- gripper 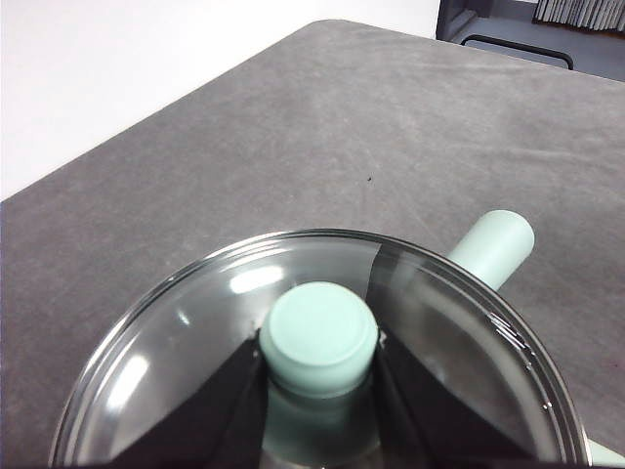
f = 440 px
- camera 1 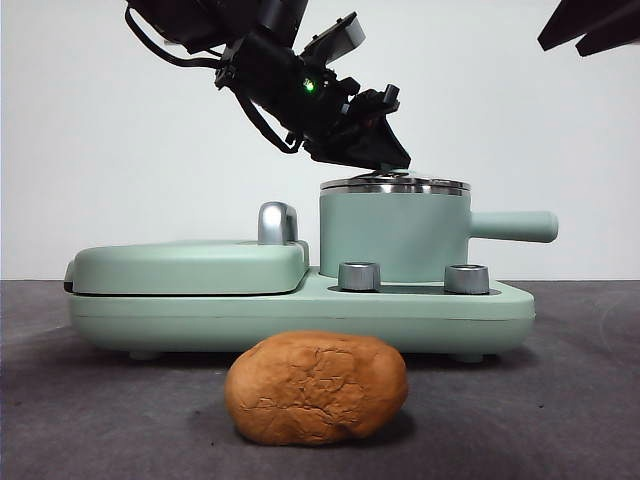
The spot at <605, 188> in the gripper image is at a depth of 44.4 centimeters.
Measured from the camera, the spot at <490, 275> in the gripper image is 22.0 centimeters away.
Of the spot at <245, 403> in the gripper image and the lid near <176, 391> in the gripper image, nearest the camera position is the spot at <245, 403> in the gripper image.
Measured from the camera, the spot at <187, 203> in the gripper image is 42.8 centimeters away.
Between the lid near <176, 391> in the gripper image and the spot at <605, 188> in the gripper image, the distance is 44.9 centimeters.
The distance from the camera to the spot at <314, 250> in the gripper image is 20.5 centimeters.
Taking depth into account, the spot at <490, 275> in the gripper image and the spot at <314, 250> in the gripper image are 8.9 centimeters apart.
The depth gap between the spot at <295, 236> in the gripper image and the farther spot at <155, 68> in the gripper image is 31.7 centimeters.
